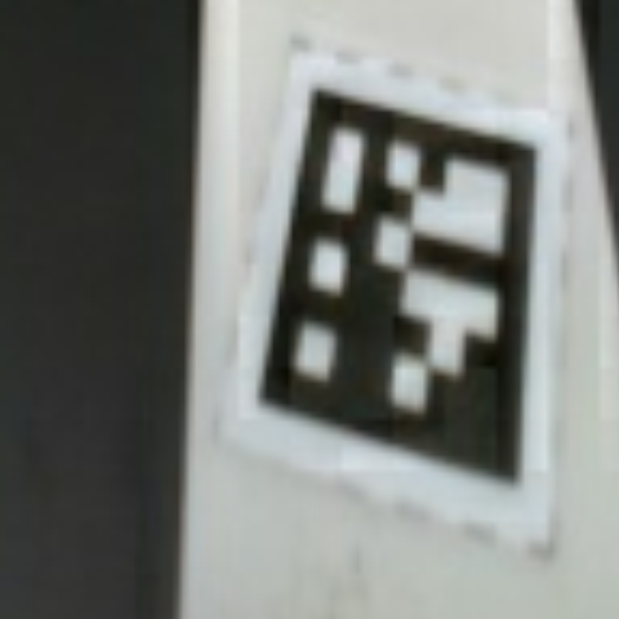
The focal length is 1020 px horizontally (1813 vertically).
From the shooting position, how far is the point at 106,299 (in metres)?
0.220

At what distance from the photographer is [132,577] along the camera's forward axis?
0.211 meters

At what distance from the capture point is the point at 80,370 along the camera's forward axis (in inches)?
8.61

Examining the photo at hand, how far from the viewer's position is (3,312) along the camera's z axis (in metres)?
0.224

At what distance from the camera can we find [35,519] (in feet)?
0.709

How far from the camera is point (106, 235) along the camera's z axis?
222 mm

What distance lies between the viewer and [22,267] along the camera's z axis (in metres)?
0.224

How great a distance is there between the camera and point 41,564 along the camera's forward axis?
21.4 cm
